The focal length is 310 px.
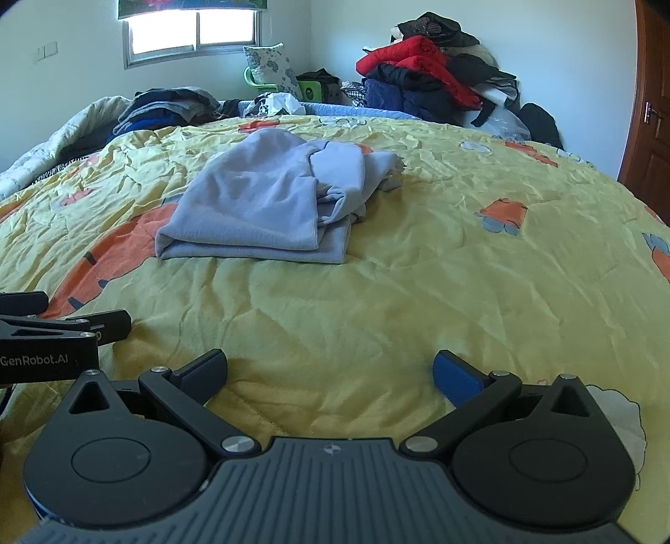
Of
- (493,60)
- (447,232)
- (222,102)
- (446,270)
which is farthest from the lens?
(493,60)

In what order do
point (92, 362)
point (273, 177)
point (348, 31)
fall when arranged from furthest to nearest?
point (348, 31), point (273, 177), point (92, 362)

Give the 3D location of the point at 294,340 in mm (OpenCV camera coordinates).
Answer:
(-18, 31, 158)

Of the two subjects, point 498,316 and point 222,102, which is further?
point 222,102

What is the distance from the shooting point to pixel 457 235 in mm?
242

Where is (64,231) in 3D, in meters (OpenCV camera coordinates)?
(-0.317, -0.058, 0.268)

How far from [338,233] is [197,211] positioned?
11.1 cm

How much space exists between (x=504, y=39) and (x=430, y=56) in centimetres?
74.7

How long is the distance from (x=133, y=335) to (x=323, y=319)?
0.376 ft

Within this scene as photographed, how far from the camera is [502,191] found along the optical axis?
0.328 metres

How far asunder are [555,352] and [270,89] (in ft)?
7.405

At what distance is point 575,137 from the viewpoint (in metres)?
1.328

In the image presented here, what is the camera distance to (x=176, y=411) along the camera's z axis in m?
0.064

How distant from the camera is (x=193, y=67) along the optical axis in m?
1.720

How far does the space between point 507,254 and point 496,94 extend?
162.2cm

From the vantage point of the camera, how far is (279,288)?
190mm

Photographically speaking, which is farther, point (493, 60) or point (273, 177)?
point (493, 60)

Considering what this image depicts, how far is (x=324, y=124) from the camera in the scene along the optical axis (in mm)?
613

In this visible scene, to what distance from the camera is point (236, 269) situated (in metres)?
0.207

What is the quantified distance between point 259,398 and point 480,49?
2121 mm

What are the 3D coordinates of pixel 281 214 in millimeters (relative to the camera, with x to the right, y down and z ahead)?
(-38, -50, 233)

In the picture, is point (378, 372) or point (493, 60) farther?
point (493, 60)

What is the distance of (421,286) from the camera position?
7.57 inches
